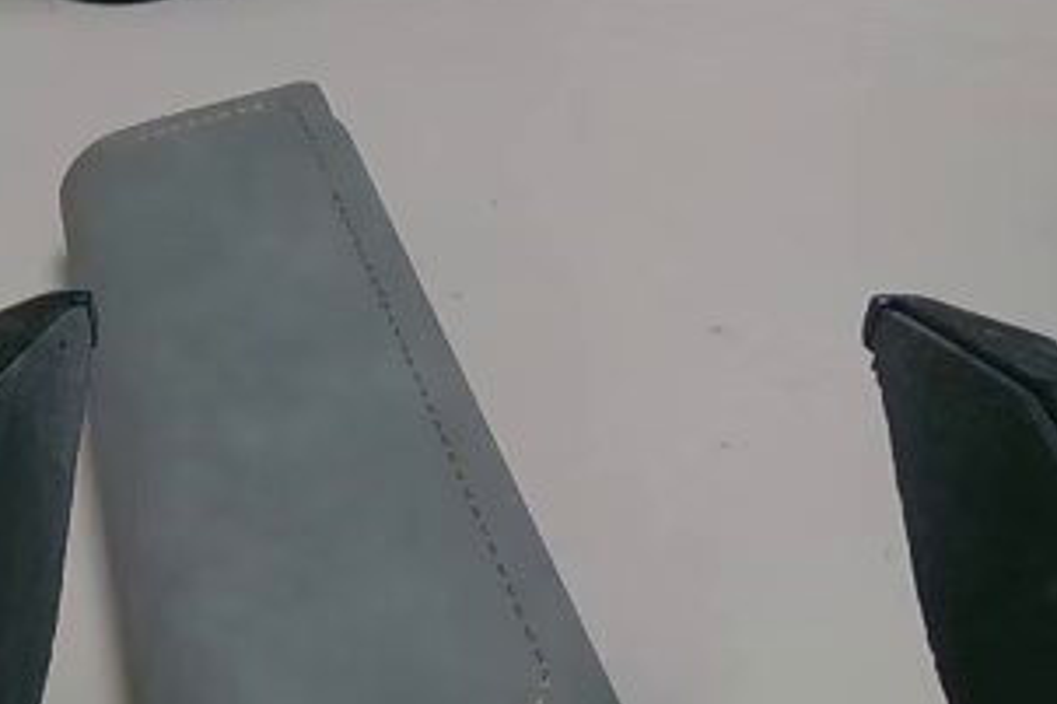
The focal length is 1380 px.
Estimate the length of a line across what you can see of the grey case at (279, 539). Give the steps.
Physical size ≈ 5.7 cm
Opposite edges: (119, 616), (492, 439)
Apparent size = √((492 - 119)² + (616 - 439)²) = 413 px
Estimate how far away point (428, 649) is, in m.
0.169
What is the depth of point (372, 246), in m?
0.232
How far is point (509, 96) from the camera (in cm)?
31.9
